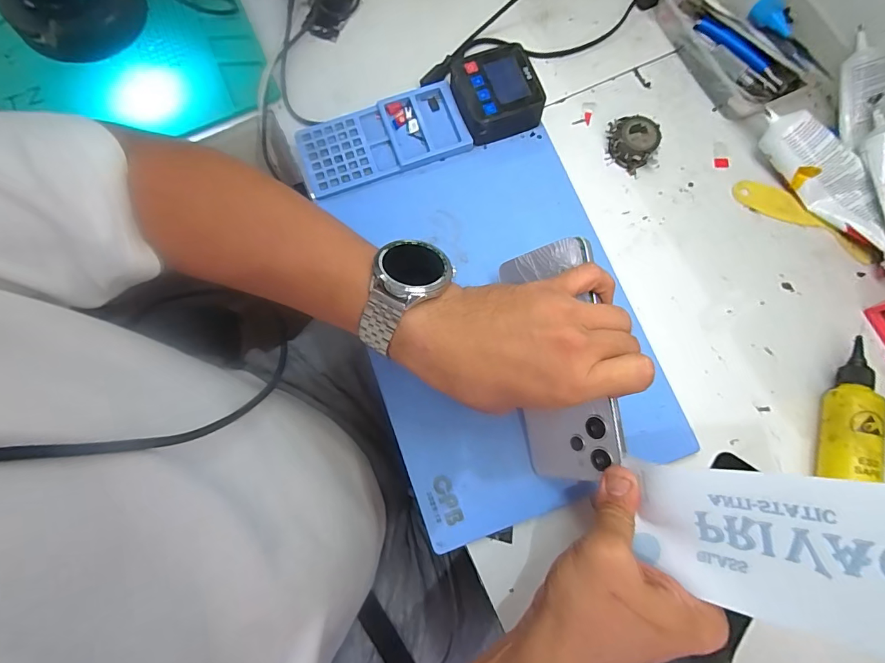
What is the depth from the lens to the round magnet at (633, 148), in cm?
39.2
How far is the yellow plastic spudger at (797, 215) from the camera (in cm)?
38.3
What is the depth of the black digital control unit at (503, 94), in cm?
39.1
